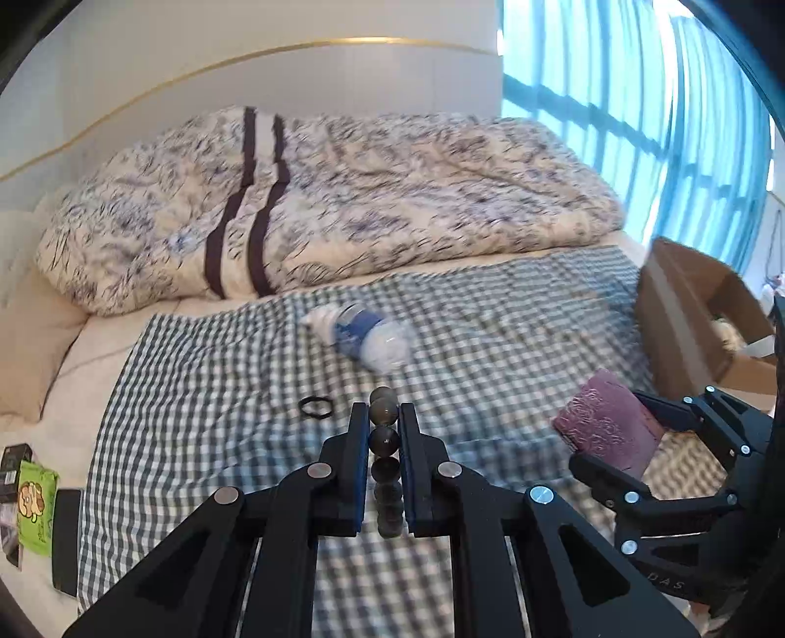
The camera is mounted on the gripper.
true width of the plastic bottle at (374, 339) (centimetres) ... 5.9
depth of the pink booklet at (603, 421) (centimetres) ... 13.8
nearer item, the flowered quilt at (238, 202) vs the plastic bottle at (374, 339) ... plastic bottle
